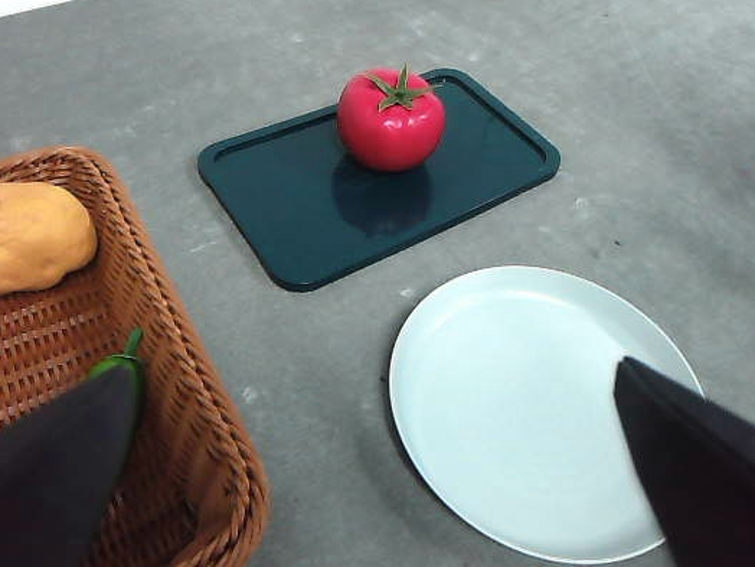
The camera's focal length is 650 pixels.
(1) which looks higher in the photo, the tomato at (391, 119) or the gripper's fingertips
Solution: the tomato at (391, 119)
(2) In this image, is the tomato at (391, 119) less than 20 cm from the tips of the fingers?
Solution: nope
